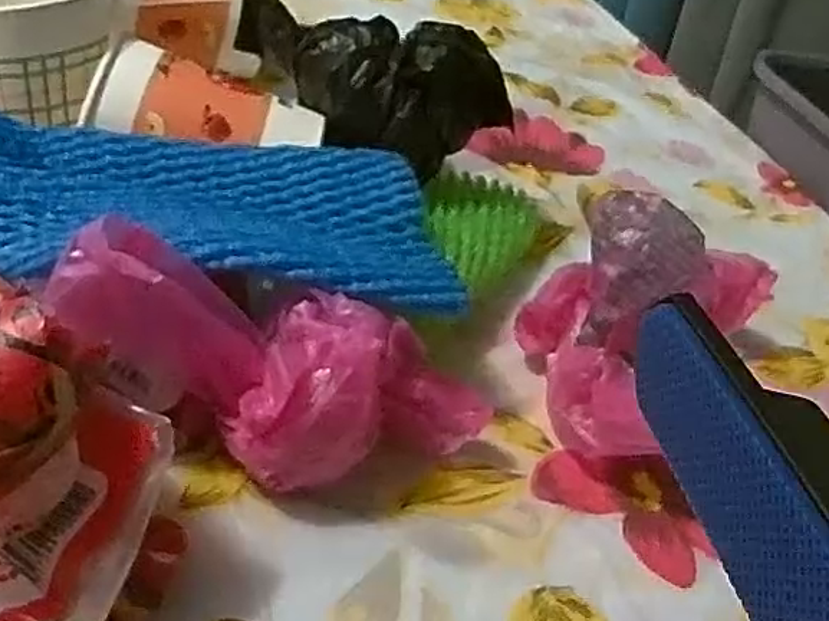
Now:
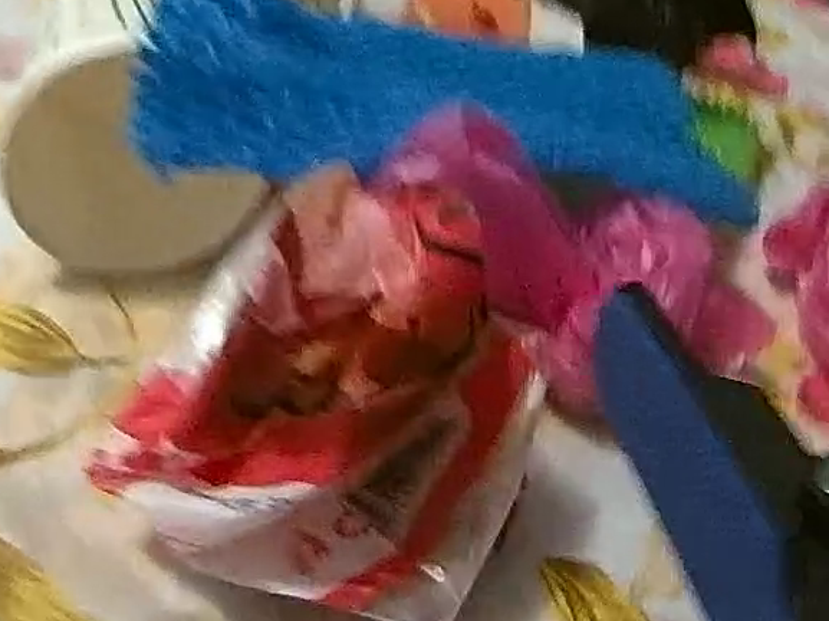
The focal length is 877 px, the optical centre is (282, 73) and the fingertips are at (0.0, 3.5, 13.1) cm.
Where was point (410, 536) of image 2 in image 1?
[50, 585]
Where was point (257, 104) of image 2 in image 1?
out of view
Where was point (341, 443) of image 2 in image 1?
out of view
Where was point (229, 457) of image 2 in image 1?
out of view
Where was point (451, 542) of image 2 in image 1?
[91, 594]
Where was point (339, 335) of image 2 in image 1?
out of view
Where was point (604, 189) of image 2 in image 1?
[285, 282]
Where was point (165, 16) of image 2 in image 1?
out of view
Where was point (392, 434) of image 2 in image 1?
[6, 494]
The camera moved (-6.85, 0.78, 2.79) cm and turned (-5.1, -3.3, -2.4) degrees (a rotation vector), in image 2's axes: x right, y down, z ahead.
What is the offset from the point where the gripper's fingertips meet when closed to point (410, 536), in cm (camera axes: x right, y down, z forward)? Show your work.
Match in image 1: (50, 585)
Lens distortion: too large to triangulate
Estimated depth ≈ 13.6 cm
Right of the camera ≈ 2.2 cm
Down from the camera ≈ 8.1 cm
From the fingertips = (right, down, depth) - fingertips = (2.2, 8.1, 13.6) - (0.0, 3.5, 13.1) = (2.2, 4.6, 0.5) cm
Is that point where the fingertips would close? no
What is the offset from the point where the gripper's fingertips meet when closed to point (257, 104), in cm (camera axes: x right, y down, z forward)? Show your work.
Match in image 1: out of view, so can't triangulate
Estimated depth ≈ 18.9 cm
Right of the camera = (x - centre x) * depth / focal length = (257 - 282) * 18.9 / 877 = -0.5 cm
Down from the camera = (y - centre y) * depth / focal length = (104 - 73) * 18.9 / 877 = 0.7 cm
From the fingertips = (right, down, depth) - fingertips = (-0.5, 0.7, 18.9) - (0.0, 3.5, 13.1) = (-0.5, -2.8, 5.8) cm
Is that point where the fingertips would close? no
